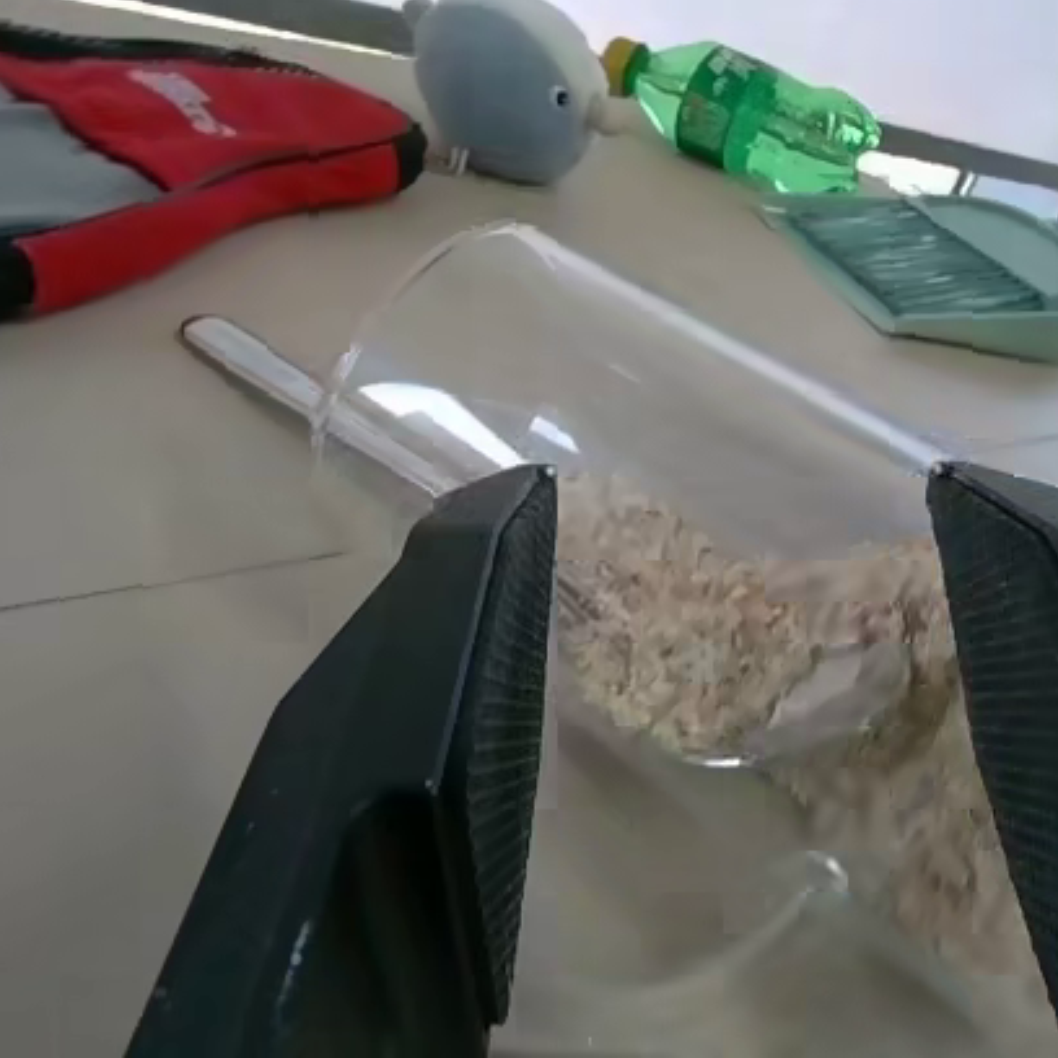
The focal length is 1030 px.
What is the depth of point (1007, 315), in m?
0.448
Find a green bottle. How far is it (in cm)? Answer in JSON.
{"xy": [735, 112], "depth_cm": 55.8}
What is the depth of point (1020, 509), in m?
0.083
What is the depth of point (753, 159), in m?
0.566
